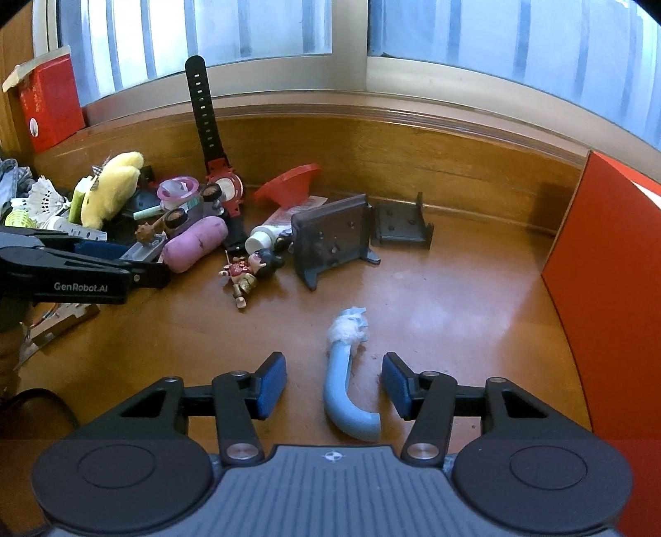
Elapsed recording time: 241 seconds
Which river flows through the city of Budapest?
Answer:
The Danube
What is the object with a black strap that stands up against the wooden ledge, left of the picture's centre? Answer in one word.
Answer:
Watch
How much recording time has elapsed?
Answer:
The elapsed recording time is 241 seconds.
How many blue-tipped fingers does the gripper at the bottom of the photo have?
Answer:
The gripper has two blue-tipped fingers.
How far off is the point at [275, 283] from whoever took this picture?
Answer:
222 mm
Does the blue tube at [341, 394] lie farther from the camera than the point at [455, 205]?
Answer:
no
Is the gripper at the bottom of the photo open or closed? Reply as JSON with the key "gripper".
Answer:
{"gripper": "open"}
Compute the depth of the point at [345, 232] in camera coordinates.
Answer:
219 mm
